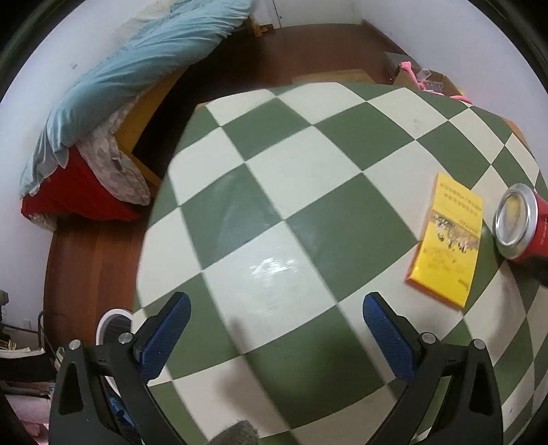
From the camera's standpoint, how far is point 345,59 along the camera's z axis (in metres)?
0.93

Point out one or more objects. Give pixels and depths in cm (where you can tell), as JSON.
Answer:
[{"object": "worktop", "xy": [291, 192], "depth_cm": 17.3}, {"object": "box", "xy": [432, 80]}, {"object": "bed", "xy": [137, 75]}]

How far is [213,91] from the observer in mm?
1019

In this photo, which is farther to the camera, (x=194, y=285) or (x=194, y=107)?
(x=194, y=107)

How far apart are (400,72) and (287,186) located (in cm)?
88.9

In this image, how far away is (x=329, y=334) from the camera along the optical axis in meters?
0.13

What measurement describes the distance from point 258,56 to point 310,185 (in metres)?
1.55

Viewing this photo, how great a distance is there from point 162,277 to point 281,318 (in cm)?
11.6

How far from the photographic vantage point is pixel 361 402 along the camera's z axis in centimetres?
10.5

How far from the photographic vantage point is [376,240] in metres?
0.14

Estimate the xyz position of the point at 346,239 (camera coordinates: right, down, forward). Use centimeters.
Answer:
(5.2, 0.5, 15.0)

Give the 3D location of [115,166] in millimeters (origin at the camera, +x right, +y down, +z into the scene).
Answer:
(-424, -173, 414)

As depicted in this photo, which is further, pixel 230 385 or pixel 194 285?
pixel 194 285

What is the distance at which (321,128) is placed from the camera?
0.19 meters

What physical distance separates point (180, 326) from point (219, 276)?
0.07 m

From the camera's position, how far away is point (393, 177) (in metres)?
0.16

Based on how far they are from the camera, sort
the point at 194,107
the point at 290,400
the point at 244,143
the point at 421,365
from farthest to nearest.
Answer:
the point at 194,107, the point at 244,143, the point at 290,400, the point at 421,365

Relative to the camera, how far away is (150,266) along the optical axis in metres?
0.18
